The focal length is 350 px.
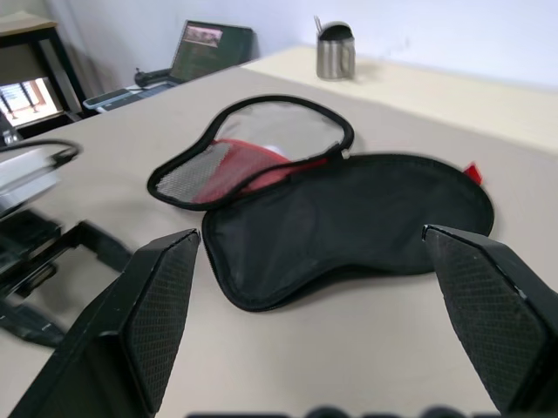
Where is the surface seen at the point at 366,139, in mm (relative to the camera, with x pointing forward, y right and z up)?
(453, 124, 92)

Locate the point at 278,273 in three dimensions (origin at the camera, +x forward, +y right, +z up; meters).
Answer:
(0.282, 0.004, -0.054)

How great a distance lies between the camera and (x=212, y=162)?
0.40 meters

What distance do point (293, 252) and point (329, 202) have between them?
0.07m

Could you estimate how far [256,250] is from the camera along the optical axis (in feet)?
1.00

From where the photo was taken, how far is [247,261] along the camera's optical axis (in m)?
0.29

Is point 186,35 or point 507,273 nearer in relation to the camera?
point 507,273

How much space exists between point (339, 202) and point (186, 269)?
270 millimetres

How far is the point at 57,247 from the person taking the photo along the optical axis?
277mm

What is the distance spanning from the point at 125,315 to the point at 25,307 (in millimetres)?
223

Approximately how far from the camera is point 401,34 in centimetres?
68.3

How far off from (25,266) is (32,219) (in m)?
0.04

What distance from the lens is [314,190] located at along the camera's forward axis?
0.36 metres

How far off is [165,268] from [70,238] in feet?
0.87

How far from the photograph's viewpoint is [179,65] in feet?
3.76

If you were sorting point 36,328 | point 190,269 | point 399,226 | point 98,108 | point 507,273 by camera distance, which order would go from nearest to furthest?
point 507,273 → point 190,269 → point 36,328 → point 399,226 → point 98,108

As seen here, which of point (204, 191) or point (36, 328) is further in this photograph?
point (204, 191)

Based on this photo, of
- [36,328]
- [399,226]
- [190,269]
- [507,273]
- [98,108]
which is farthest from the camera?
[98,108]

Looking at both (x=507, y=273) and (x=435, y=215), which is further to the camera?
(x=435, y=215)

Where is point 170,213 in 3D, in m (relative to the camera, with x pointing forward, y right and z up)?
(0.369, -0.112, -0.005)

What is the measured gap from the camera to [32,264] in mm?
254

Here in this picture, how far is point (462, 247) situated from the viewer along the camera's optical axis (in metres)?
0.08

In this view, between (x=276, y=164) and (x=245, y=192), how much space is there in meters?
0.05
